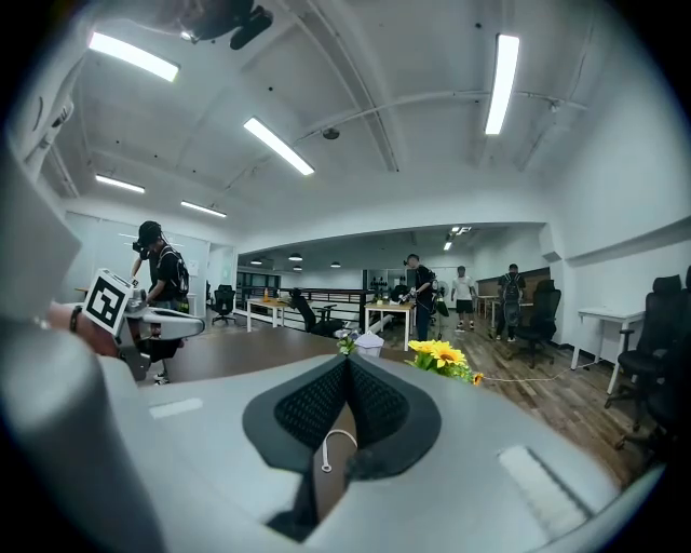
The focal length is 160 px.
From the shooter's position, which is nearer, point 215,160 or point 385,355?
point 385,355

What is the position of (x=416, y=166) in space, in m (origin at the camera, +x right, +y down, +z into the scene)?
(1.341, -2.107, 2.704)

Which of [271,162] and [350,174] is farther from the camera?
[350,174]

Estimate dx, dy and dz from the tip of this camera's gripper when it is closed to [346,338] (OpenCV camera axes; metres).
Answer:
(0.001, 0.186, 0.474)

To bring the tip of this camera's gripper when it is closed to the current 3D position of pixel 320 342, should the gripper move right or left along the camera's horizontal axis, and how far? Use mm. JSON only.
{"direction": "left", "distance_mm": 151}

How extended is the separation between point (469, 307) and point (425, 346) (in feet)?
14.888

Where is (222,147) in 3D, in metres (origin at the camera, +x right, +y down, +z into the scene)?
(-2.324, -2.370, 2.111)

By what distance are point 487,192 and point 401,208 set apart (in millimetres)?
1569

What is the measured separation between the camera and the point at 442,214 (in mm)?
2454

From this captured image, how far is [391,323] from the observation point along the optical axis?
4314 mm

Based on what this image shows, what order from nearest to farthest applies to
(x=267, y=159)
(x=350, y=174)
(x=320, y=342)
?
(x=320, y=342) → (x=267, y=159) → (x=350, y=174)

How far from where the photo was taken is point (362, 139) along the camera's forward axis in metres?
2.309

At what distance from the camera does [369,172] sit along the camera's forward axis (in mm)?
3153

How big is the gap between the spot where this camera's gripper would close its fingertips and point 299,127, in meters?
3.105

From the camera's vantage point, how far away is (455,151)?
215.2 cm

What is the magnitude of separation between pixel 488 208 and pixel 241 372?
3435 mm

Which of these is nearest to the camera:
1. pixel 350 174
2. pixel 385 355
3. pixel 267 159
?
pixel 385 355

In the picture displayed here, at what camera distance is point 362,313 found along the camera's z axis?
309.4 cm

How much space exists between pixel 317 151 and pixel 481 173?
298.8 cm

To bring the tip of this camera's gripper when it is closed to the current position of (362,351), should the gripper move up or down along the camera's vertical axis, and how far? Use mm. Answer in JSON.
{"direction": "down", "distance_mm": 151}

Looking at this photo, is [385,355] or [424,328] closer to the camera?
[385,355]

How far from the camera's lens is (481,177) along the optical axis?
6.937ft

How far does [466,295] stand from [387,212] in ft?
10.187

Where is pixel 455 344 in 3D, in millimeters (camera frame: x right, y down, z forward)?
(2103, 1364, 2703)

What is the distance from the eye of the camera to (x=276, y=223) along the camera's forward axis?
435.8cm

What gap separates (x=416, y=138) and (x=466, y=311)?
4.164 meters

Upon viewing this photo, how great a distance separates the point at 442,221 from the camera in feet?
8.047
